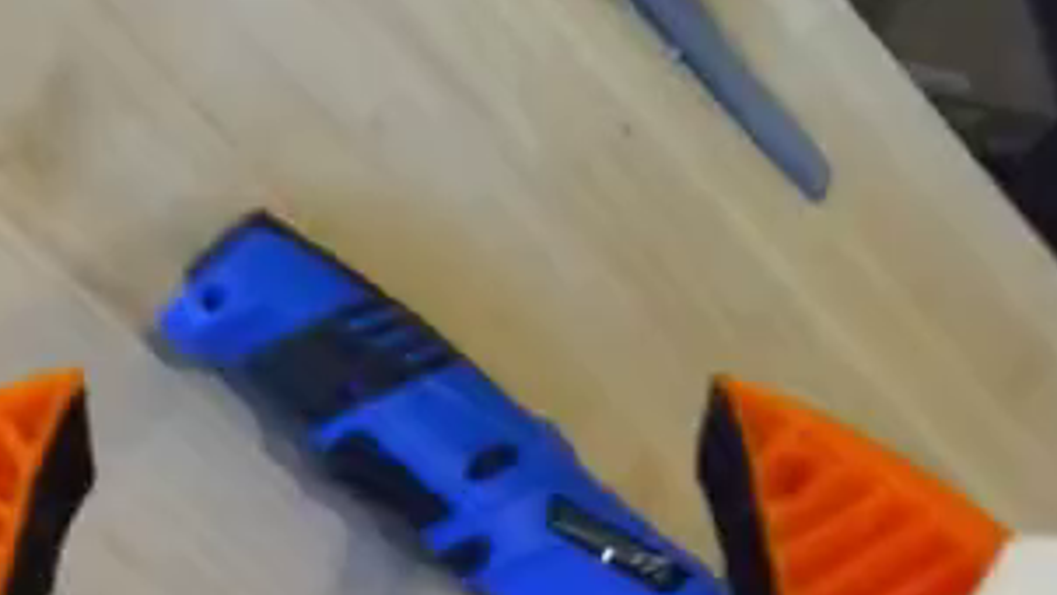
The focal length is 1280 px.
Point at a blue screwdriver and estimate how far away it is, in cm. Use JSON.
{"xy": [449, 481], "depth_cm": 32.6}
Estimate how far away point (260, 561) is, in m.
0.335
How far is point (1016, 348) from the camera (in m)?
0.522
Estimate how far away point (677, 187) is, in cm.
44.0
